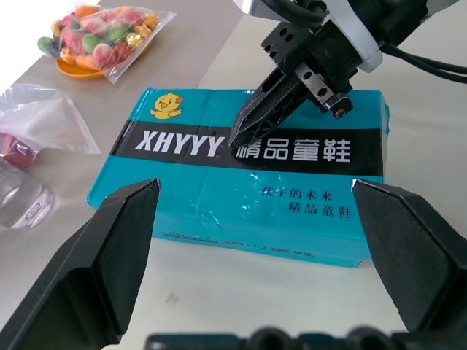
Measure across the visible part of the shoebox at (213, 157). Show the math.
Real span ~ 22.0 cm
Opposite edges: (115, 143), (382, 181)
Apparent span = sqrt((382 - 115)**2 + (181 - 143)**2) = 270 px
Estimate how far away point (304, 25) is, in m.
0.154
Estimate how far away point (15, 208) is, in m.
0.330
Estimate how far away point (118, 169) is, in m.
0.245
